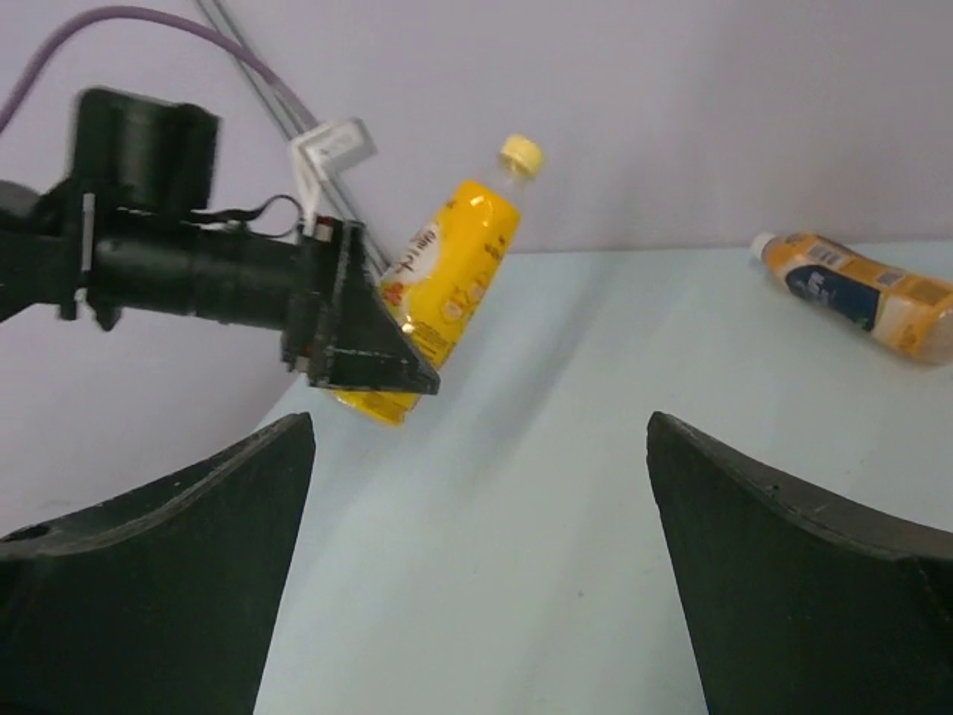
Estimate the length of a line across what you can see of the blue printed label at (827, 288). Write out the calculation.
Actual size ≈ 8.7 cm
Opposite edges: (792, 271), (876, 313)
Size in the image = √((876 - 792)² + (313 - 271)²) = 94 px
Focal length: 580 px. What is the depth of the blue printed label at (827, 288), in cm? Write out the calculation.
Depth = focal length × actual size / size in the image = 580 × 8.7 / 94 = 53.7 cm
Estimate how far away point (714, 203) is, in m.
0.666
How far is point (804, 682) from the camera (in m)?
0.077
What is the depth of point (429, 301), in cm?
38.4
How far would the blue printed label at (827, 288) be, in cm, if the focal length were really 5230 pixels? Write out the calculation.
Depth = focal length × actual size / size in the image = 5230 × 8.7 / 94 = 484.1 cm
